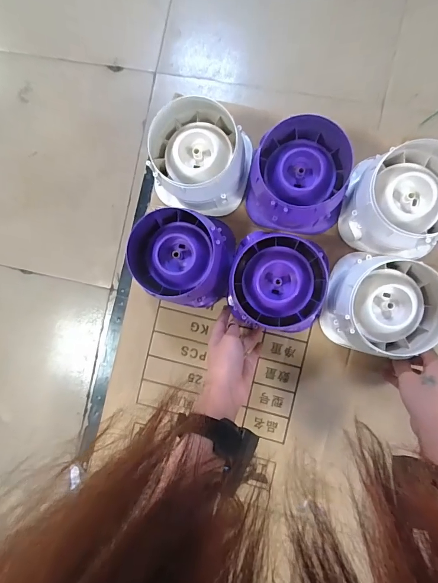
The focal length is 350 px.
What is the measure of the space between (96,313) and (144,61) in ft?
1.945

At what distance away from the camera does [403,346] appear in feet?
1.505

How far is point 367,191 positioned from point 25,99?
0.833m

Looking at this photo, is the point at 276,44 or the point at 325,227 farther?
the point at 276,44

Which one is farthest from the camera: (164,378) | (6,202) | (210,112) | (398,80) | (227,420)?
(6,202)

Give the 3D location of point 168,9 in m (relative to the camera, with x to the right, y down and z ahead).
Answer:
(-0.117, -0.652, 0.806)

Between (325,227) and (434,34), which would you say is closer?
(325,227)

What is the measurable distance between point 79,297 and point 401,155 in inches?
27.04

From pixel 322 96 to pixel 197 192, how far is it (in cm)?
51.2

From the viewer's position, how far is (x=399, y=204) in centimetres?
45.9

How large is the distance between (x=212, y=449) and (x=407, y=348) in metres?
0.290

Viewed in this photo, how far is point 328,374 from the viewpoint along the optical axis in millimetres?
507

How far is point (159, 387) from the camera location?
53.8 centimetres

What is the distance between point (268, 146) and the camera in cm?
48.1

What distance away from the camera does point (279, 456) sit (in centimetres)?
51.3

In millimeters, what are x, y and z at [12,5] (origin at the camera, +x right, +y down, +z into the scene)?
(-550, -760, 925)

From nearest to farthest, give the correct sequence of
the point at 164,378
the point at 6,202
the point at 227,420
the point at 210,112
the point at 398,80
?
the point at 227,420, the point at 210,112, the point at 164,378, the point at 398,80, the point at 6,202

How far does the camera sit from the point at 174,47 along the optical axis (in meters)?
0.799

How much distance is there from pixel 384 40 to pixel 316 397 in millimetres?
767

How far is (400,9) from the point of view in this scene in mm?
744

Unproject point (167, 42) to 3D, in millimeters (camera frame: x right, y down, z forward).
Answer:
(-119, -574, 800)

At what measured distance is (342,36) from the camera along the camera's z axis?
77.2cm

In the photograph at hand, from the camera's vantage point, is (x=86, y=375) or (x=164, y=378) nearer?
(x=164, y=378)
